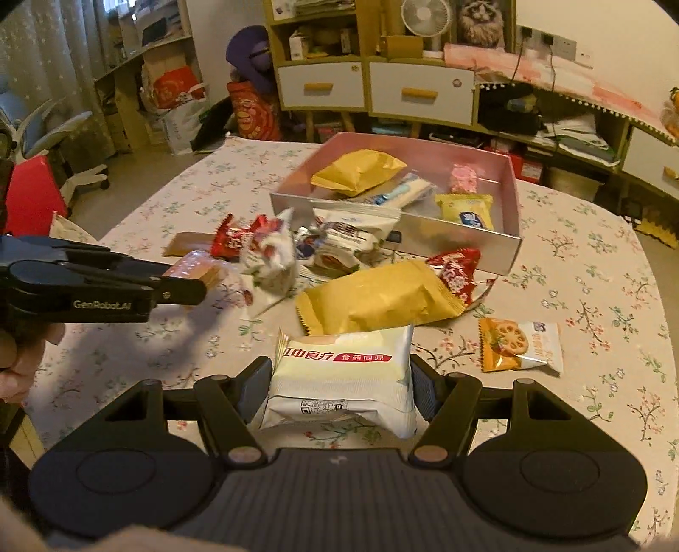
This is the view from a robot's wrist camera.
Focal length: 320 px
**Question:** Please estimate how far the surface at <354, 345> lies from the floor @ <140, 178>.
a. 1798 mm
b. 3544 mm
c. 913 mm
**Answer:** a

**Question:** the floor @ <140, 178> further than 2000 mm from cam
a. Yes
b. No
**Answer:** b

**Question:** Estimate depth: the surface at <134, 100>.
a. 1624 mm
b. 3357 mm
c. 4826 mm
d. 2335 mm
**Answer:** a

**Question:** I'm trying to figure out if the surface at <557, 366> or the surface at <354, 345> is closer to the camera. Which?
a. the surface at <354, 345>
b. the surface at <557, 366>
**Answer:** a

**Question:** I'm trying to tell which is farther from the camera, the surface at <591, 316> or the surface at <428, 442>.
a. the surface at <428, 442>
b. the surface at <591, 316>
**Answer:** b

